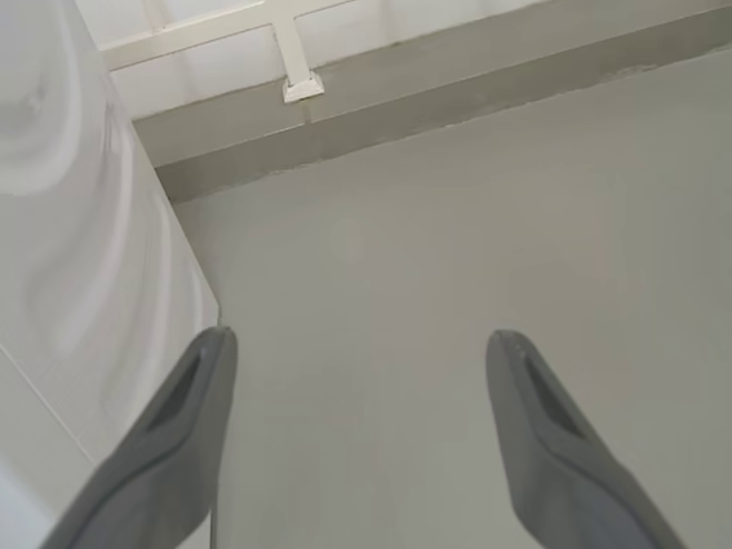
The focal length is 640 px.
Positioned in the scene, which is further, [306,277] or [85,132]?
[306,277]

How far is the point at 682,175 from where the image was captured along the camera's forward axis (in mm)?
856

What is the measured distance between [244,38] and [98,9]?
26.0 centimetres

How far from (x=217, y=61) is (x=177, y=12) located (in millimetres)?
126

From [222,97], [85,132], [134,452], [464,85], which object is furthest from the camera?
[222,97]

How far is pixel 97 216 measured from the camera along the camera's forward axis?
1.657ft

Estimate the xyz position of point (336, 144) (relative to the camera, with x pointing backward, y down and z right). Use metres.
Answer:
(-1.130, -0.232, -0.055)

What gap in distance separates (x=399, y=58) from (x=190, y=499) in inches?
48.49

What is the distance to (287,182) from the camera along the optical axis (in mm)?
1120

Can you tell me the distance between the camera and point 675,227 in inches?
30.54

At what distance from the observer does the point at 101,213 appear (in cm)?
51.3

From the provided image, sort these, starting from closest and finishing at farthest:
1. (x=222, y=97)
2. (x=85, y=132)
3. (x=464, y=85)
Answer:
(x=85, y=132) → (x=464, y=85) → (x=222, y=97)

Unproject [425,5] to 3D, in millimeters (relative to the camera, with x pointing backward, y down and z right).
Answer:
(-1238, -517, 112)

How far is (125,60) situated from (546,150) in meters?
0.742

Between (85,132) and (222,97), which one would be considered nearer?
(85,132)

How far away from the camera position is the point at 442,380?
664 millimetres

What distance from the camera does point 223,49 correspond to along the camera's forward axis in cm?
121.7

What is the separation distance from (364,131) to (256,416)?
0.614m

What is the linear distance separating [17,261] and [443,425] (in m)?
0.406

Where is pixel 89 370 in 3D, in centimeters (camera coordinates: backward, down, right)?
(-41.4, 6.3, -18.5)

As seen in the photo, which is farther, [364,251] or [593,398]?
[364,251]

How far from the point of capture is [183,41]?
1.122m

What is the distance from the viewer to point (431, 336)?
2.362 ft
